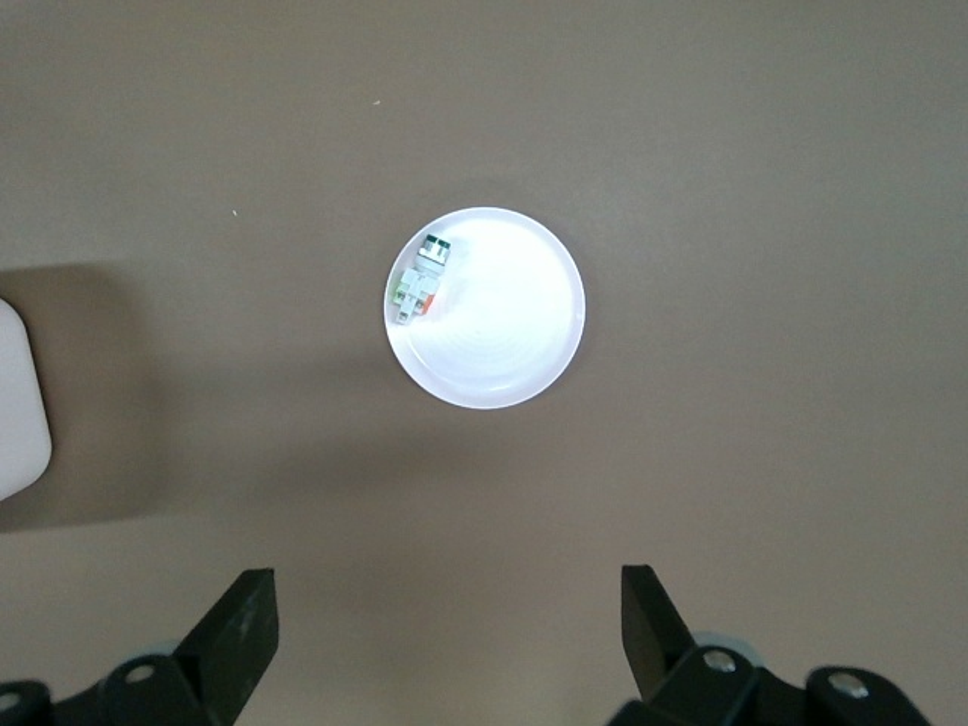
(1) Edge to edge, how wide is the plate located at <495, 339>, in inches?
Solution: about 7.2 in
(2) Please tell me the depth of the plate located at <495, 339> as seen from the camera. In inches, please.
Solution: about 21.8 in
